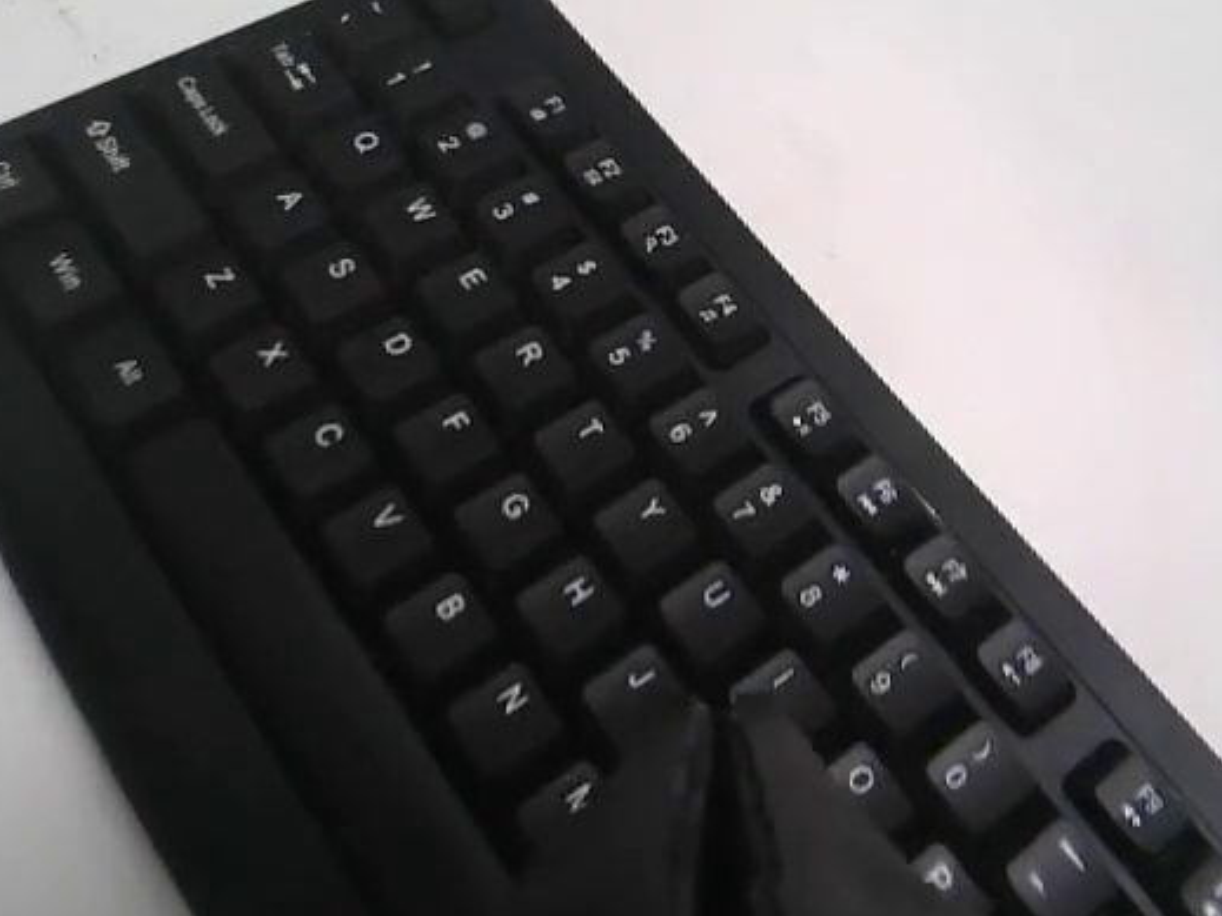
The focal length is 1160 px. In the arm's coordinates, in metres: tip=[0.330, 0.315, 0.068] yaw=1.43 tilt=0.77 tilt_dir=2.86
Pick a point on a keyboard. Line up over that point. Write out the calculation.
Keyboard: at (408, 446)
Spot straight below the gripper: (641, 896)
Error right in the image ≈ -0.042 m
Error up in the image ≈ 0.074 m
Image right, in the arm's axes = (cos(yaw), sin(yaw)) = (cos(1.43), sin(1.43)) = (0.140, 0.990)
Image up, in the arm's axes = (-sin(yaw), cos(yaw)) = (-0.990, 0.140)
Move = error right × image right + error up × image up = -0.042 × (0.140, 0.990) + 0.074 × (-0.990, 0.140) = (-0.079, -0.031) m
New position = tip + move = (0.330, 0.315) + (-0.079, -0.031) = (0.251, 0.284) m
Distance to move = √((-0.079)² + (-0.031)²) = 0.085 m
Lined up before the move (within 0.02 m)? 0.085 ≥ 0.02, so no
